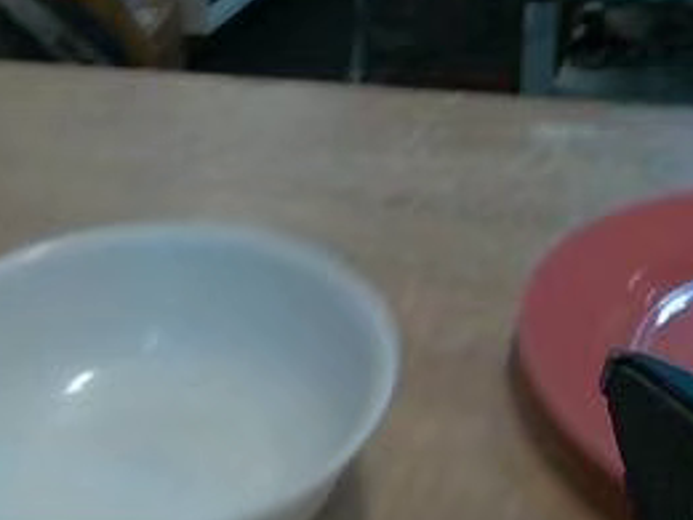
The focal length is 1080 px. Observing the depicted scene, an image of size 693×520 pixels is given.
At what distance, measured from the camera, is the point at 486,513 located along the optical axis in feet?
0.955

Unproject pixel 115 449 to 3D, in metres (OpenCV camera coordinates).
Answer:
(-0.066, 0.054, 0.305)

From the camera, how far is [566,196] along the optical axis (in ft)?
1.412

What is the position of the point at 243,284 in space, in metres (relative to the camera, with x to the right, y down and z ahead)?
(-0.033, 0.007, 0.336)

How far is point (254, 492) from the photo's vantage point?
0.294 m

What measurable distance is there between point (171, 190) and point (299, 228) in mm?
67

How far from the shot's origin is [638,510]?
111 millimetres

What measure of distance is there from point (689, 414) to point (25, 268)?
265 millimetres

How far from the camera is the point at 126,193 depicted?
1.477 feet

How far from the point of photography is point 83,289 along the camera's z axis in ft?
1.109

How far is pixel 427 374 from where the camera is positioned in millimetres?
338

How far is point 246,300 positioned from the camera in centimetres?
33.4

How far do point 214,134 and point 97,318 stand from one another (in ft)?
0.598

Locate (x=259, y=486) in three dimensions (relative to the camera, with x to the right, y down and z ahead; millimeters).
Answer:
(-24, 61, 295)

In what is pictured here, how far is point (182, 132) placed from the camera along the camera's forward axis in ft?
1.650
